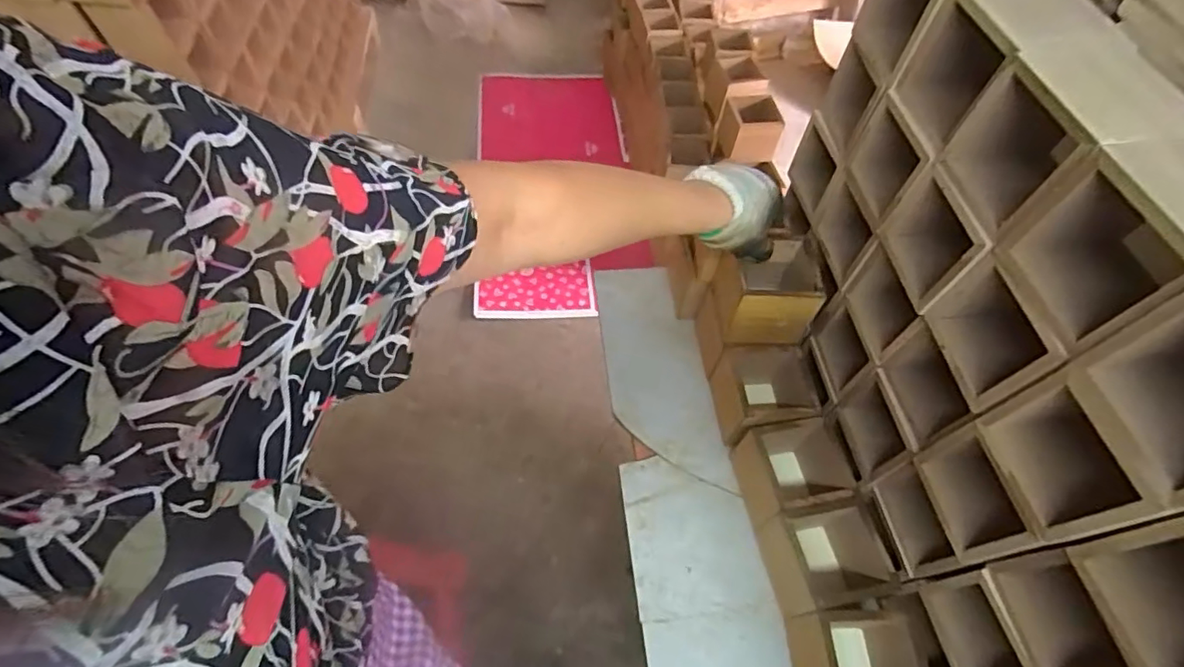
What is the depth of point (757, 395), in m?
0.62
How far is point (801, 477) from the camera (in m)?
0.57
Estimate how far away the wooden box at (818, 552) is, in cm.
56.9
